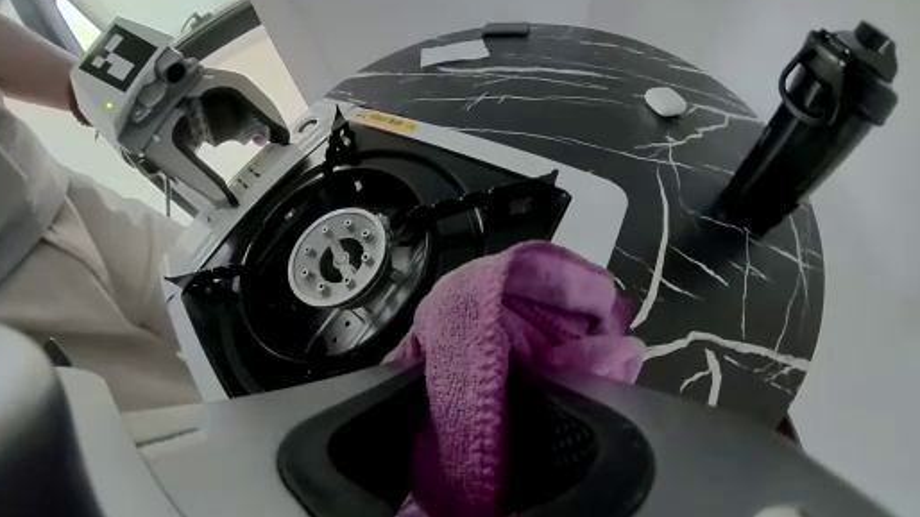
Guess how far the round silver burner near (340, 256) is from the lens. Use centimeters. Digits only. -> 16.1
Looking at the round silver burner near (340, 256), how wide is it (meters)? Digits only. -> 0.068
